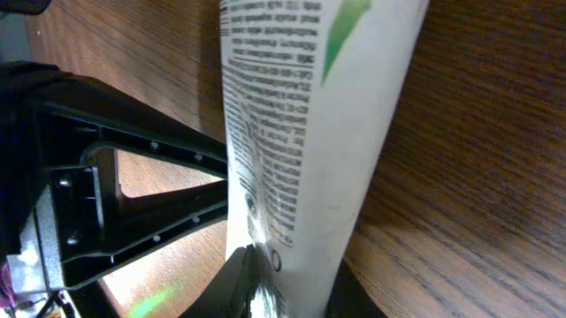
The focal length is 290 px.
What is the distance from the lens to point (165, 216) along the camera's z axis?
0.110m

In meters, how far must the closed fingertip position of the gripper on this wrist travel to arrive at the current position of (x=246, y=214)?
0.020

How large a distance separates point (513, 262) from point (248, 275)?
0.073 m

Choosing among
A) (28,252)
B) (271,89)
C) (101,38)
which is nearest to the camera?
(271,89)

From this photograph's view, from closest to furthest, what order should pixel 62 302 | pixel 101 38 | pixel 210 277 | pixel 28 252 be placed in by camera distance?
pixel 28 252 < pixel 210 277 < pixel 101 38 < pixel 62 302

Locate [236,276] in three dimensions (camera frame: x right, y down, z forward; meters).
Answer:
(-0.011, 0.030, 0.072)

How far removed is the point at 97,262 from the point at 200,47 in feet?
0.333

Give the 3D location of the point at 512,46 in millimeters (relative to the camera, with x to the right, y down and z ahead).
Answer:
(55, -26, 67)

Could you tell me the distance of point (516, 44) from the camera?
0.067 metres

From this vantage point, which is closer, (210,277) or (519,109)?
(519,109)

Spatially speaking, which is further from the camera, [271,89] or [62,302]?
[62,302]

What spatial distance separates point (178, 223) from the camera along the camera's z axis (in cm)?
11.2

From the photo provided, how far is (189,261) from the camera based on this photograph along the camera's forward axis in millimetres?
193

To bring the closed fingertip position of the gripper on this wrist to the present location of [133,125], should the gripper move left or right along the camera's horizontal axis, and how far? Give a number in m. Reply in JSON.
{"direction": "left", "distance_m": 0.046}

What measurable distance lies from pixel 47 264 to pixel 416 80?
12.6cm

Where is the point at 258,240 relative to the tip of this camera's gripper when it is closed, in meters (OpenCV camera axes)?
(-0.007, -0.009, -0.006)

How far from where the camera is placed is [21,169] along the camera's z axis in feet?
0.260

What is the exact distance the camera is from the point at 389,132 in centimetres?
9.0

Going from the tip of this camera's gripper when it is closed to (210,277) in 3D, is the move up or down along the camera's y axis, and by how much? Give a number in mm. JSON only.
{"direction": "down", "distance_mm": 41}

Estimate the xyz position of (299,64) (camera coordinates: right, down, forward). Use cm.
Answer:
(0.4, -2.0, 6.0)

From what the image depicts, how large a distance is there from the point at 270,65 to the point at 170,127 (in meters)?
0.054

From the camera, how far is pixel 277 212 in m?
0.073

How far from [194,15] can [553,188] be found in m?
0.147

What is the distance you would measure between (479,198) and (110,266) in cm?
12.2

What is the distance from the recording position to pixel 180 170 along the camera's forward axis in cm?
17.5

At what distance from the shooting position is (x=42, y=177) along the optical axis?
82mm

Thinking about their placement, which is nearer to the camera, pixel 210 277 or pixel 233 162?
pixel 233 162
